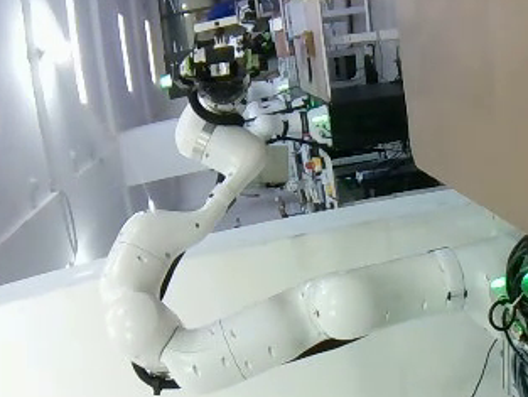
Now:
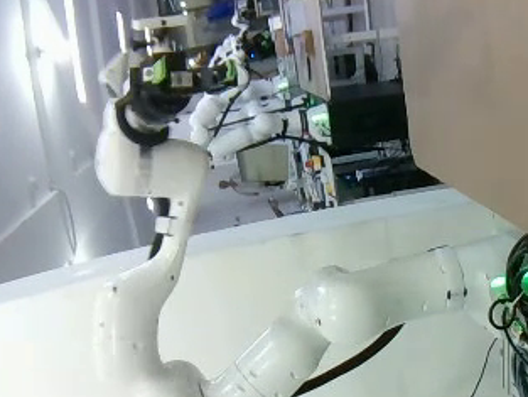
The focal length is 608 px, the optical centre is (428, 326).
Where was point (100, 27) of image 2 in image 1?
[101, 28]
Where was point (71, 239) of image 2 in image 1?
[72, 240]
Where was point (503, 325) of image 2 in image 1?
[503, 326]
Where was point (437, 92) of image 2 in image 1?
[438, 93]
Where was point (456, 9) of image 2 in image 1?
[456, 10]
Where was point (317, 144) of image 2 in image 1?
[318, 145]
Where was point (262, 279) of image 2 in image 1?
[263, 280]
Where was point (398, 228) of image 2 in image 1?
[399, 229]
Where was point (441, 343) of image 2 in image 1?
[441, 344]
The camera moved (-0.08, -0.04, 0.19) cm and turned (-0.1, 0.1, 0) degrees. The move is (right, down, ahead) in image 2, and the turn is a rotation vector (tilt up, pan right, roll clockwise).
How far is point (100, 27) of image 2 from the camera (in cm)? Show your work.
In image 1: (101, 28)
Lens distortion: too large to triangulate
Depth by eye ≈ 464.7 cm
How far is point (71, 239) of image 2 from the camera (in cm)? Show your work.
In image 1: (72, 240)
Lens distortion: too large to triangulate
Depth by eye ≈ 359.2 cm
